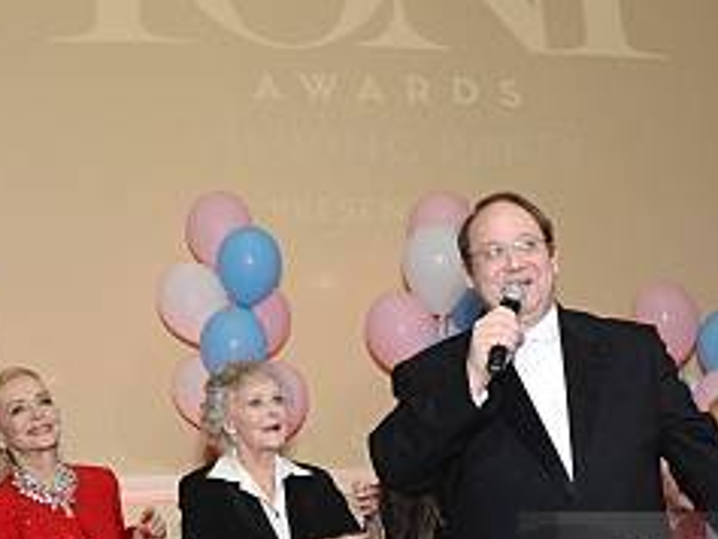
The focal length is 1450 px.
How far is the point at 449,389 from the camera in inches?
95.5

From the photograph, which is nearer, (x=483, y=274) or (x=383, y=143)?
(x=483, y=274)

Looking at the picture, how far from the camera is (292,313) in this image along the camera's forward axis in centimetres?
499

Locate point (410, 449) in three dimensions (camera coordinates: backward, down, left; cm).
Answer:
(-243, 31, -9)

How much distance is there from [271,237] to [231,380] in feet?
4.00

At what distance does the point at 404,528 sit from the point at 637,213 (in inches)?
95.0

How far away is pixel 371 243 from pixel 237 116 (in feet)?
2.12

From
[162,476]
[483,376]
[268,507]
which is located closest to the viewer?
[483,376]

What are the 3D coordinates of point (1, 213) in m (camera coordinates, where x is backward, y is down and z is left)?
(-4.85, -0.18, 1.19)

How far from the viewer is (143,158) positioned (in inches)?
198

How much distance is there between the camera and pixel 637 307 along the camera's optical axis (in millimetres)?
5122

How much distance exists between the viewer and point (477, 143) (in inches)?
211

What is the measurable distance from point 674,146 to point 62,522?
310 centimetres

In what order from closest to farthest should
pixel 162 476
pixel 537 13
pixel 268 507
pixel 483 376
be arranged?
1. pixel 483 376
2. pixel 268 507
3. pixel 162 476
4. pixel 537 13

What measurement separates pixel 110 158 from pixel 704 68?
92.4 inches

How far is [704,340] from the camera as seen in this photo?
5039 mm

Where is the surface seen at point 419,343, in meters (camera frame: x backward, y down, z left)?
(-4.76, 0.25, -0.20)

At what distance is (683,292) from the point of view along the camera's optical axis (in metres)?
5.25

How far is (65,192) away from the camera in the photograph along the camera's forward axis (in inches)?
194

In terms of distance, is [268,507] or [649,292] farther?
[649,292]

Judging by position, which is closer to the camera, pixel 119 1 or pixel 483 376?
pixel 483 376

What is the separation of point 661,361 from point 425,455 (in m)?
0.48

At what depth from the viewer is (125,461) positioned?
4.72 metres
